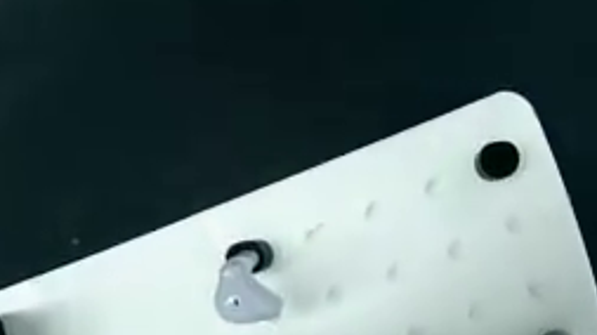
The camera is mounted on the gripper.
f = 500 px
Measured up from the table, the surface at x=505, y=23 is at 0.0 centimetres.
